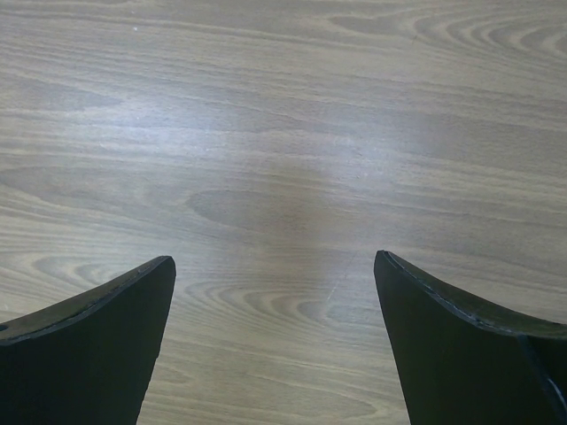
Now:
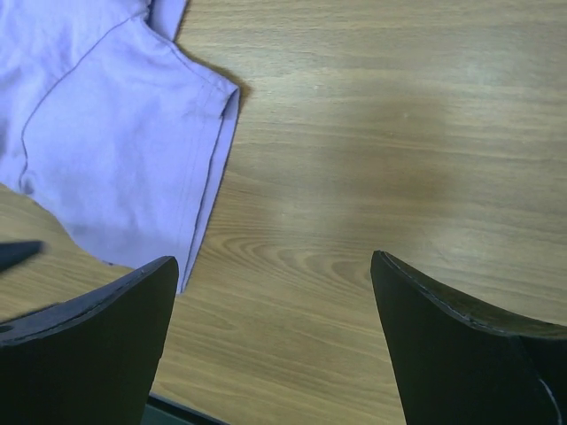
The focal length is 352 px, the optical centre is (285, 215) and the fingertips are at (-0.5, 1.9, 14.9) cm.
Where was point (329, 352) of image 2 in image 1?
[291, 394]
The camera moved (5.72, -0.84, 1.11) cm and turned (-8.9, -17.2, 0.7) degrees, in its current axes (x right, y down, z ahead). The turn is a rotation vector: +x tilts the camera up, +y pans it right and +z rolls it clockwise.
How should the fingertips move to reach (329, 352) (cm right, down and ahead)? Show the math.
Same point in image 1: (291, 394)
Lens distortion: small
With the camera's turn undone = (291, 394) rotated by (8.9, 17.2, -0.7) degrees = (399, 336)
Shift in x = 399 - 329 = 70 px
Pixels from centre = 399 - 285 = 114 px
Depth = (focal length × move right - pixels from centre × move ahead) / shift = (352 × 5.72 - 114 × 1.11) / 70 = (2013.44 - 126.54) / 70 = 1886.9 / 70 = 27.0 cm
Right of the camera = (x - centre x) × depth / focal length = (329 - 285) × 27.0 / 352 = 3.4 cm
Down from the camera = (y - centre y) × depth / focal length = (352 - 215) × 27.0 / 352 = 10.5 cm
From the fingertips = (right, down, depth) - fingertips = (3.4, 10.5, 27.0) - (-0.5, 1.9, 14.9) = (3.9, 8.6, 12.1) cm
Between the fingers? no
